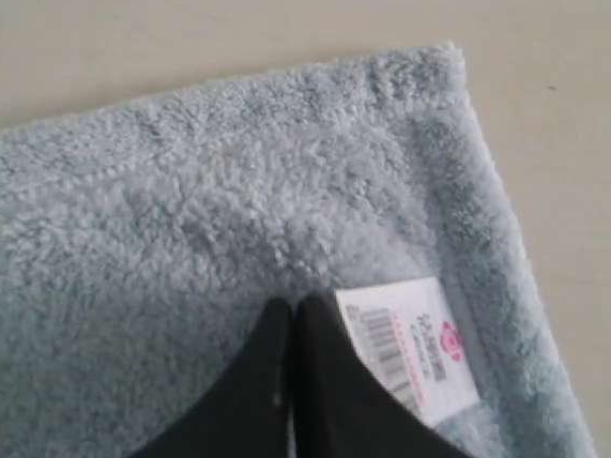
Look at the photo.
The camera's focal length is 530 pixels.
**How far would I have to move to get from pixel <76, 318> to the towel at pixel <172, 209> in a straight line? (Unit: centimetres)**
Roughly 3.1 cm.

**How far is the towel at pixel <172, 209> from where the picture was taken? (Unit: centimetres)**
Roughly 12.2 cm.

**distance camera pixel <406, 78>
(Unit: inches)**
Roughly 5.4 in.

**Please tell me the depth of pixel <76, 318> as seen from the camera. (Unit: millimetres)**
Roughly 117 mm.

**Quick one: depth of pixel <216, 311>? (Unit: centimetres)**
Roughly 12.1 cm.

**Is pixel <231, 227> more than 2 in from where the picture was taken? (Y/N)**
Y.

